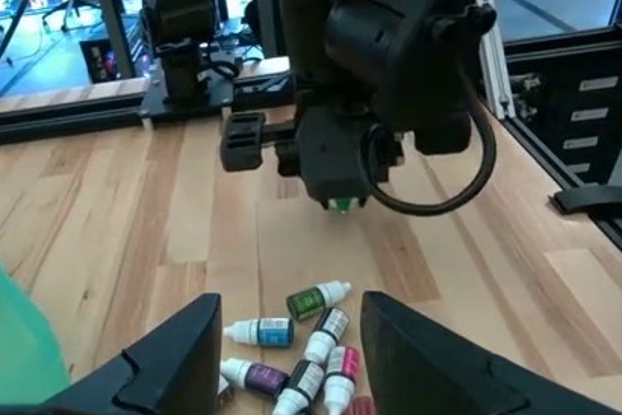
Prompt: Using clock directions with 12 straight ahead, is the black clamp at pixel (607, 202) nearer 3 o'clock or 9 o'clock for someone behind the camera facing the same way?
(1) 9 o'clock (2) 3 o'clock
Response: 2

Prompt: For a narrow frame that holds only half the photo, right or left, which half should go in so the black clamp is excluded?
(1) left (2) right
Response: 1

